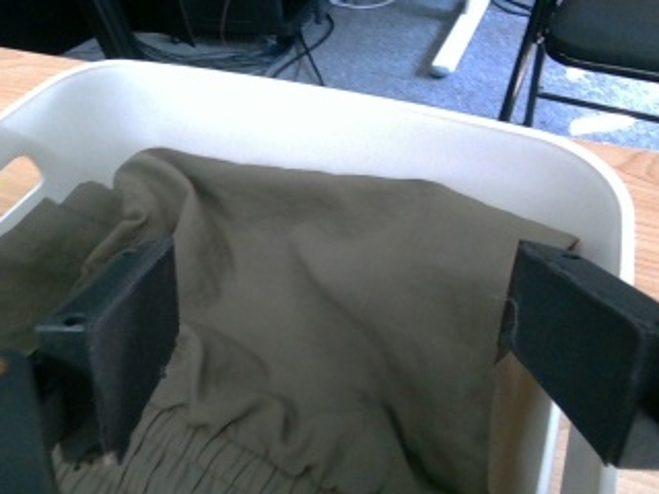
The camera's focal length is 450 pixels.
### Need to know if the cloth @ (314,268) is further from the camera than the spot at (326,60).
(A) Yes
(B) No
B

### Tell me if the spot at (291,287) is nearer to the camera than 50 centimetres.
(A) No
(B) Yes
B

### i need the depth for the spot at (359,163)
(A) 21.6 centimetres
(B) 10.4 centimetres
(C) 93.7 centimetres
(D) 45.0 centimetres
A

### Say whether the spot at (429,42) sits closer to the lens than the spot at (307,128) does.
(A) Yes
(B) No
B

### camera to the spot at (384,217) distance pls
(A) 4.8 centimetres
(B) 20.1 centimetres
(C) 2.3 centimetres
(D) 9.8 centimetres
B

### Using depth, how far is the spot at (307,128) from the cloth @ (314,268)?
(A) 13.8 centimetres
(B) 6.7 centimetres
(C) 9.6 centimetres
B

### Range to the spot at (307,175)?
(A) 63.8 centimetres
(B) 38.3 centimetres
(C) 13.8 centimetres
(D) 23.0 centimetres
D

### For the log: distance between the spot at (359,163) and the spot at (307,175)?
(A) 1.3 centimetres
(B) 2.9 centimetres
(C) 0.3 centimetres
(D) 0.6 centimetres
B

